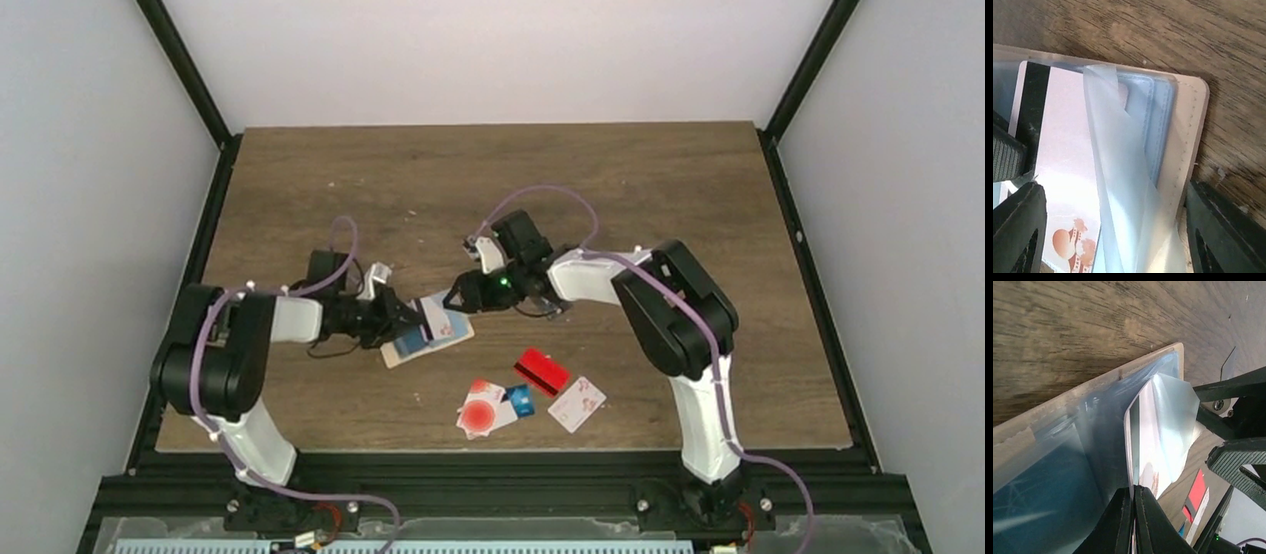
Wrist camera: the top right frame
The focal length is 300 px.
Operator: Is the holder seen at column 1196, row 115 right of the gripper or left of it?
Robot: right
